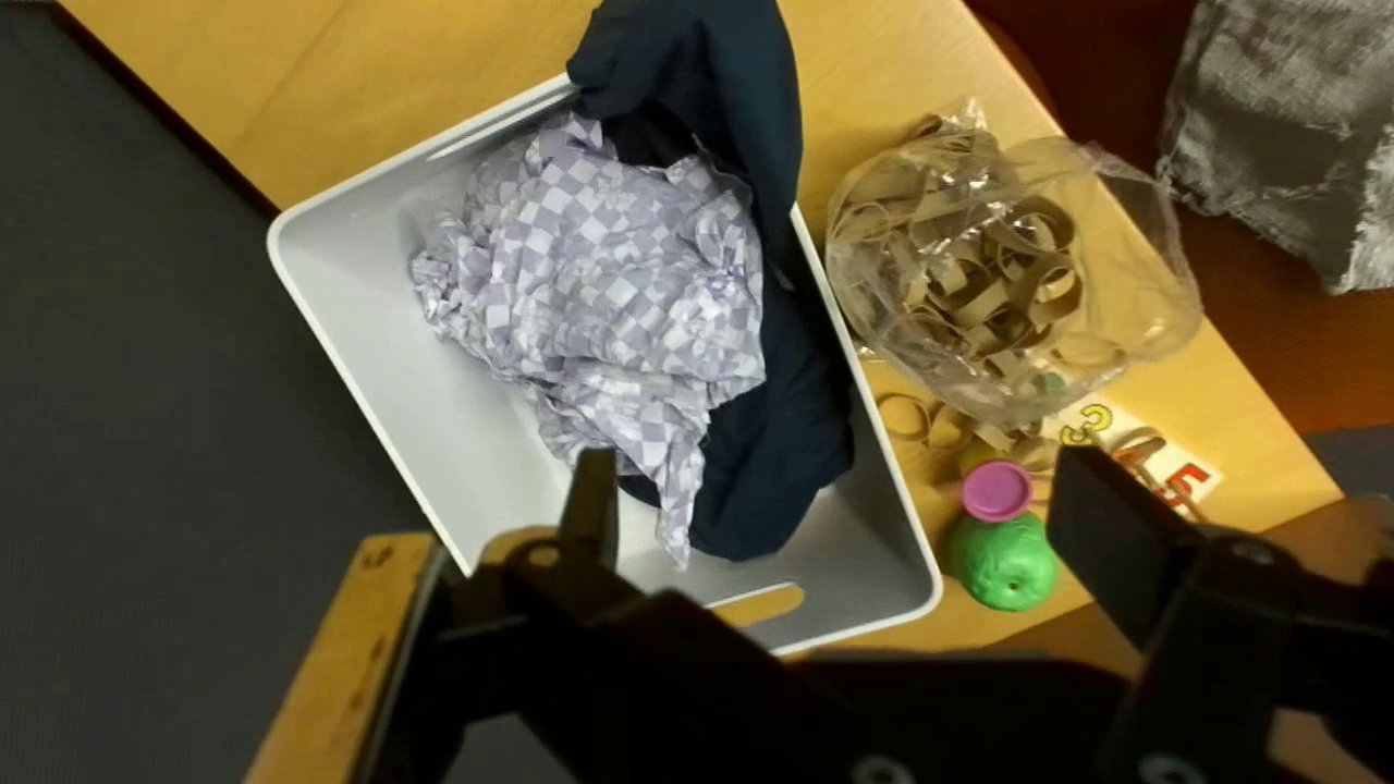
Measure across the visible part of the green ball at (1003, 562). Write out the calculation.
Actual span ≈ 6.5 cm
Edge pixels: (1002, 522), (1006, 609)
Span in the image = √((1006 − 1002)² + (609 − 522)²) = 87 px
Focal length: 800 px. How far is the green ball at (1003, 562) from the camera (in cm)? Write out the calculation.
Depth = focal length × actual span / span in the image = 800 × 6.5 / 87 = 59.8 cm
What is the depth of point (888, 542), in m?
0.558
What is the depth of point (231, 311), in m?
0.549
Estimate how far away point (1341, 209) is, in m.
0.565
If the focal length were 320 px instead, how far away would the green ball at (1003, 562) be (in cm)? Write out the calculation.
Depth = focal length × actual span / span in the image = 320 × 6.5 / 87 = 23.9 cm
